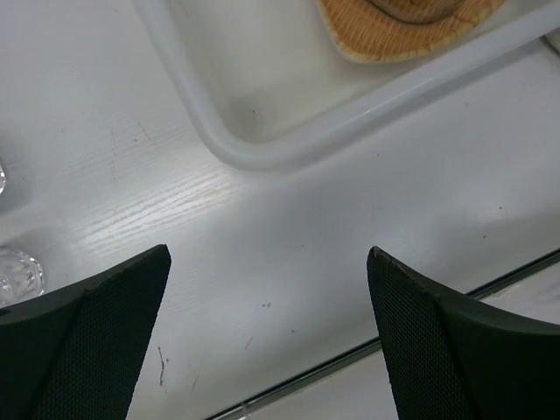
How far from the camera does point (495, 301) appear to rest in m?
0.38

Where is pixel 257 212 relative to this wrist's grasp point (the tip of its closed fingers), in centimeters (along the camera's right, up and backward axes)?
(-1.7, 1.8, -20.4)

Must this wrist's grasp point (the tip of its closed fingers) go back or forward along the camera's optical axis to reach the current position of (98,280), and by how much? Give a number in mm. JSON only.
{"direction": "back", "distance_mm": 47}

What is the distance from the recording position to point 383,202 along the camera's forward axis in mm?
368

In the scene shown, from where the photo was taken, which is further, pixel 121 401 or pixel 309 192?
pixel 309 192

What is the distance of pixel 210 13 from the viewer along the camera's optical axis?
0.34 m

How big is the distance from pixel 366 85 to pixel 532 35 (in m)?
0.14

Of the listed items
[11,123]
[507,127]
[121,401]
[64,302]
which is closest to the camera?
[64,302]

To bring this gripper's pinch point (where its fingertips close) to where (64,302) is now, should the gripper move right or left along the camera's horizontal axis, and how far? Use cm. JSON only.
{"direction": "left", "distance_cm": 4.7}

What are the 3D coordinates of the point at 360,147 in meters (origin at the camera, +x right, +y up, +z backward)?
(0.084, 0.069, -0.363)

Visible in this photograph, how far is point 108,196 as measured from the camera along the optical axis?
1.105 ft

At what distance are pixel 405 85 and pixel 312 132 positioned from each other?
74 mm

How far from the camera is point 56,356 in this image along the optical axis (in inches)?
2.93

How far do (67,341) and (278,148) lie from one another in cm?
17.8

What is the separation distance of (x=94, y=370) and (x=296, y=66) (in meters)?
0.33

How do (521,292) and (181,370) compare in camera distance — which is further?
(521,292)

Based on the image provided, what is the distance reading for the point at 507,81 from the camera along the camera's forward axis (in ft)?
1.24

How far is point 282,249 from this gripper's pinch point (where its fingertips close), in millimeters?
210

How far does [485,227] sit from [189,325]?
13.34 inches

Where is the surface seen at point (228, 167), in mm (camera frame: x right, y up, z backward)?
(-52, 46, -348)

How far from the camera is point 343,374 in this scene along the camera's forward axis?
365mm

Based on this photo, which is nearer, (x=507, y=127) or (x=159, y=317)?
(x=159, y=317)

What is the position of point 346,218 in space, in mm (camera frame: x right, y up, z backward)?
(71, -5, -364)

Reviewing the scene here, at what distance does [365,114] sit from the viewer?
23.8cm

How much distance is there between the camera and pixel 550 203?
389 mm

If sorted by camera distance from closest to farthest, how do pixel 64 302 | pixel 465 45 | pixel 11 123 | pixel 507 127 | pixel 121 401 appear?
pixel 64 302 < pixel 121 401 < pixel 465 45 < pixel 11 123 < pixel 507 127

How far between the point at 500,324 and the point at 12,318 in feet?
0.34
